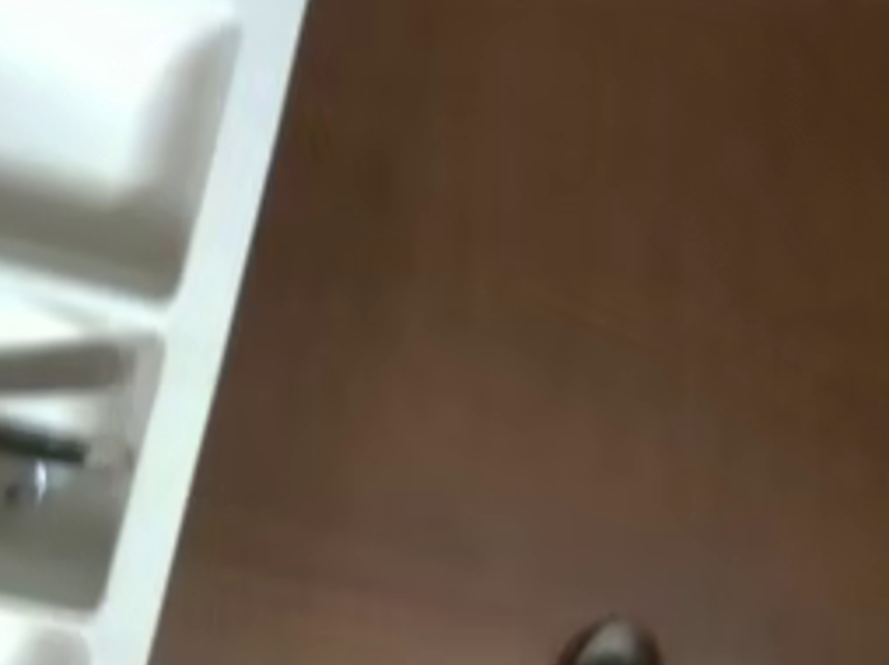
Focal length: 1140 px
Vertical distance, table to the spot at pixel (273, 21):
0.050 m
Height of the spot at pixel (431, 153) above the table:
0.000 m
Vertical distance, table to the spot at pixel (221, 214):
0.049 m
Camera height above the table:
0.416 m
